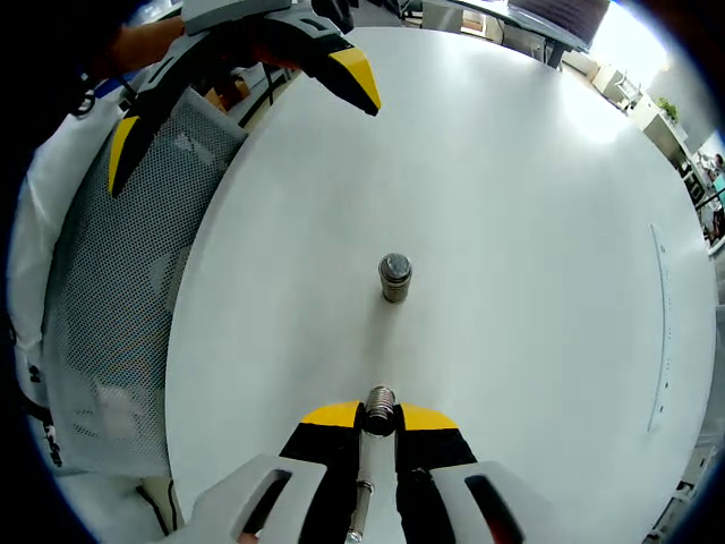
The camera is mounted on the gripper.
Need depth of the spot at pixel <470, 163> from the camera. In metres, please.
0.18 metres.

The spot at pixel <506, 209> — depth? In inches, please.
7 inches.

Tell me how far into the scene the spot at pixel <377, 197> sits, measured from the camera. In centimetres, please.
18 centimetres.

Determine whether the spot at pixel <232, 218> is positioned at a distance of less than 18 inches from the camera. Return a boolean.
True

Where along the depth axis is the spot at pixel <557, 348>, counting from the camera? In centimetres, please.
14 centimetres.

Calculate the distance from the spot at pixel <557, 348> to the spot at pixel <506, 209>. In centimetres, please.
12 centimetres.

